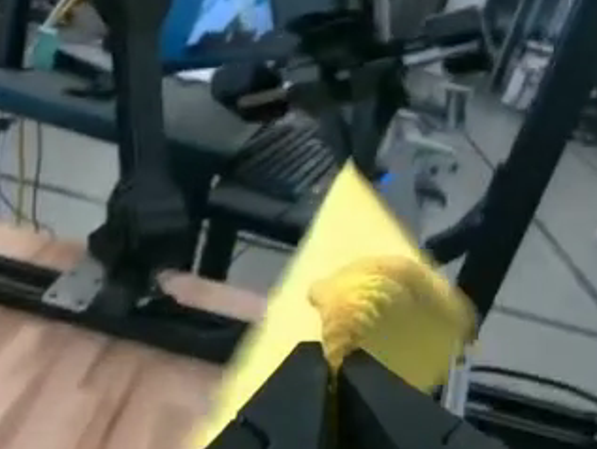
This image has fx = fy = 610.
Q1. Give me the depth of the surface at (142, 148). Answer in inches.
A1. 24.1

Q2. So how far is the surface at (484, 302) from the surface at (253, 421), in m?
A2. 0.597

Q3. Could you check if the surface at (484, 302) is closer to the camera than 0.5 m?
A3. No.

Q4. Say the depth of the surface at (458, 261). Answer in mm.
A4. 649

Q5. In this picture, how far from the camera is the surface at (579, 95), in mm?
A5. 555

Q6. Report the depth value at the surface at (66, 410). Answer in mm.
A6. 547

